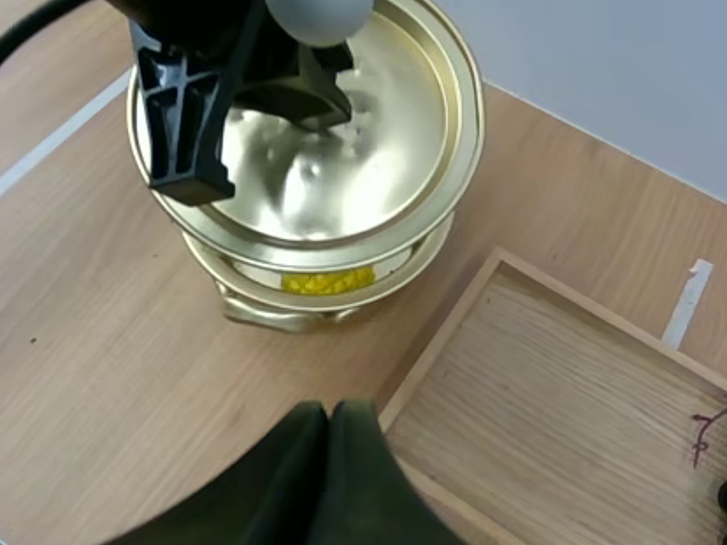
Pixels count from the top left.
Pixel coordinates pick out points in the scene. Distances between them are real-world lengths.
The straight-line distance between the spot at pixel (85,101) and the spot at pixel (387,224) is 32 cm.
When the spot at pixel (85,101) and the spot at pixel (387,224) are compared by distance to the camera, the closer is the spot at pixel (387,224).
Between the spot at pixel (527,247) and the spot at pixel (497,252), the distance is 4 cm.
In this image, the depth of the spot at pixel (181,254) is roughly 47 cm.
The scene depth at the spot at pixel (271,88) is 26 cm.
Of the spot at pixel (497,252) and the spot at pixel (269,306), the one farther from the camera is the spot at pixel (497,252).
